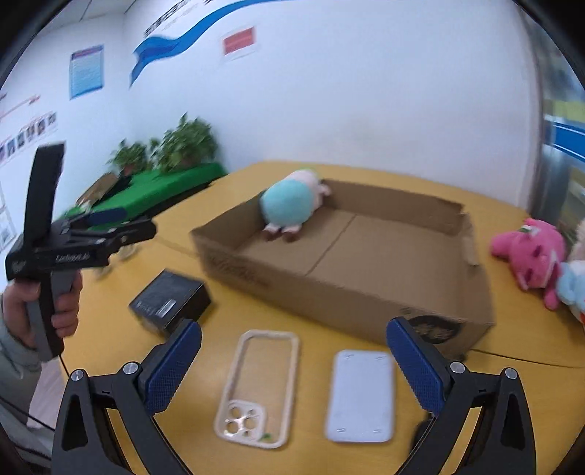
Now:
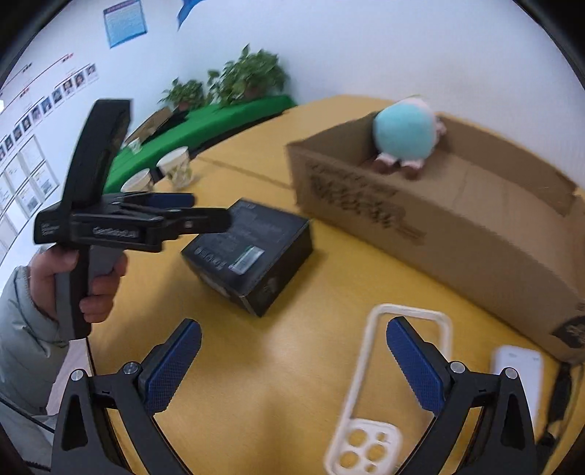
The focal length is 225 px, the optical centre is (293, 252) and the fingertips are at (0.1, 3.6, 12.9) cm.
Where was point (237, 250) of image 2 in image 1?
[161, 302]
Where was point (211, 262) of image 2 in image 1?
[146, 310]
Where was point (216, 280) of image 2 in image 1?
[149, 321]
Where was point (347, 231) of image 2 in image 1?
[236, 287]
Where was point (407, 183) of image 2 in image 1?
[283, 247]
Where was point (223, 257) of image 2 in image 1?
[153, 306]
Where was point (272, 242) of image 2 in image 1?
[181, 296]
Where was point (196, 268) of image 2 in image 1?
[137, 316]
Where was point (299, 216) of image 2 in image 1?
[198, 280]
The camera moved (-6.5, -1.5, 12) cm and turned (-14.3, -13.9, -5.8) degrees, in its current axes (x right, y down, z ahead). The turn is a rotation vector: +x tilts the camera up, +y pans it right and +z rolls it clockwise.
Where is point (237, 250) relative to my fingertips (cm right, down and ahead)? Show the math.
In image 1: (161, 302)
Lens distortion: too large to triangulate
Depth ≈ 19.4 cm
Right of the camera = (x - centre x) × depth / focal length = (237 - 293) × 19.4 / 225 = -4.8 cm
Down from the camera = (y - centre y) × depth / focal length = (250 - 252) × 19.4 / 225 = -0.2 cm
From the fingertips = (right, down, depth) - fingertips = (-4.8, -0.2, 19.4) - (0.1, 3.6, 12.9) = (-4.9, -3.8, 6.5) cm
Between the fingers? no
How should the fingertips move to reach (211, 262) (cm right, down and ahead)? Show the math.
In image 1: (146, 310)
Lens distortion: too large to triangulate
Depth ≈ 19.1 cm
Right of the camera ≈ -7.3 cm
Down from the camera ≈ 0.9 cm
From the fingertips = (right, down, depth) - fingertips = (-7.3, 0.9, 19.1) - (0.1, 3.6, 12.9) = (-7.4, -2.7, 6.2) cm
Between the fingers? no
